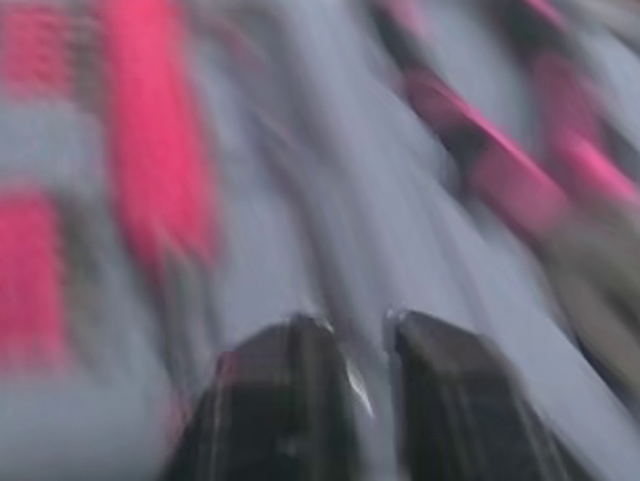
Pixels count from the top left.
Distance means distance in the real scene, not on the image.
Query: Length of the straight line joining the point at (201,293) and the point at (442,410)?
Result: about 0.088m
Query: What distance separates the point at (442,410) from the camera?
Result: about 0.074m
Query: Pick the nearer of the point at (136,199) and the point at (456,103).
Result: the point at (136,199)
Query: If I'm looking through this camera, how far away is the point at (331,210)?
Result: about 0.173m
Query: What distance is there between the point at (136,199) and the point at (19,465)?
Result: about 0.062m
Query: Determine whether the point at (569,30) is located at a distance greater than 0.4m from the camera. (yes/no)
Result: no
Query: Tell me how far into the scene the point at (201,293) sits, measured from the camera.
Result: about 0.155m
